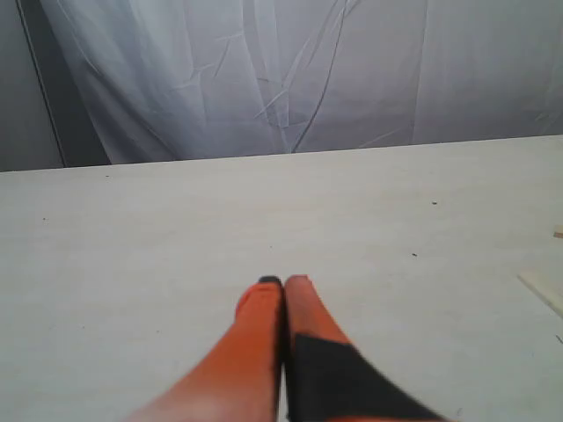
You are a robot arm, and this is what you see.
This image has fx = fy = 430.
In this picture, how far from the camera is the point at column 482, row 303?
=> ~40 cm
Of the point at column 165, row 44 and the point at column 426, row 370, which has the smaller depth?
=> The point at column 426, row 370
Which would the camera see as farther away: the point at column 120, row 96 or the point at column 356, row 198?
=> The point at column 120, row 96
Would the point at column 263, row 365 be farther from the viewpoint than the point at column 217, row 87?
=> No
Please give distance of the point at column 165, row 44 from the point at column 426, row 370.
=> ~65 cm
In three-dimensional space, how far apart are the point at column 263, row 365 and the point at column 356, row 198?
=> ~52 cm
